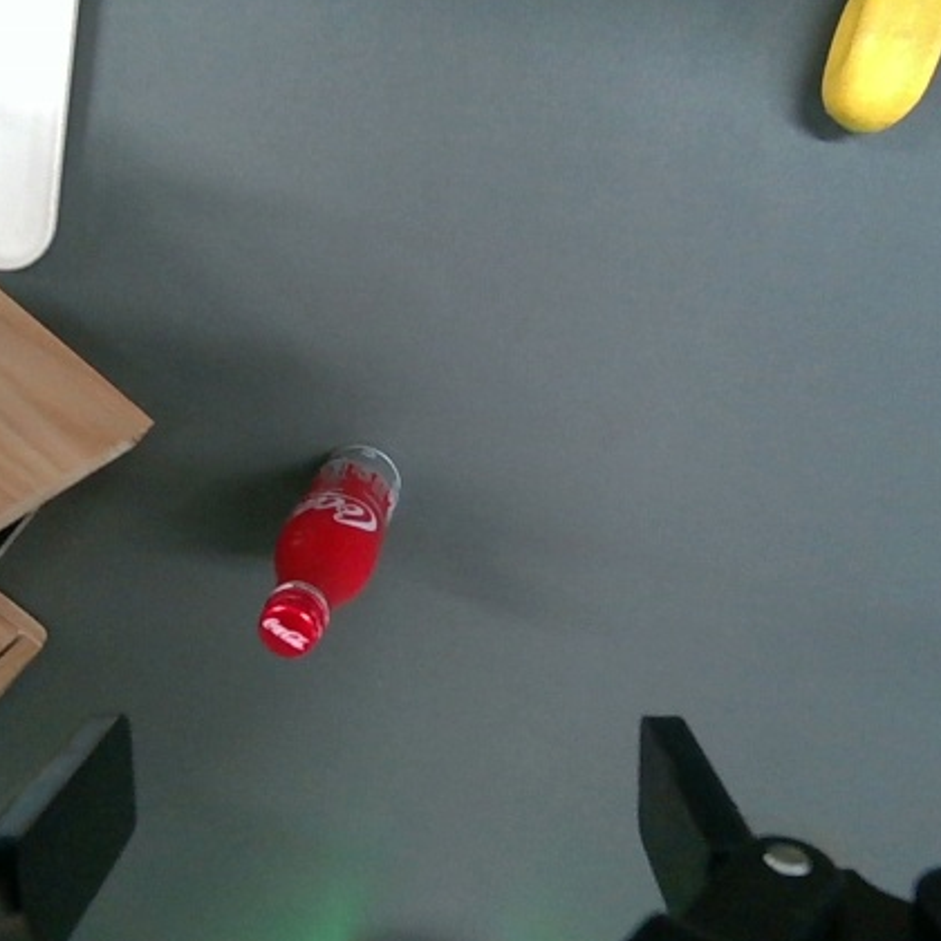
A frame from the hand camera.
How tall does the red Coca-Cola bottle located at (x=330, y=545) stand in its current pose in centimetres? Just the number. 18.7
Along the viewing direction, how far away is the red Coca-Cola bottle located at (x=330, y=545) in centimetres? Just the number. 43.1
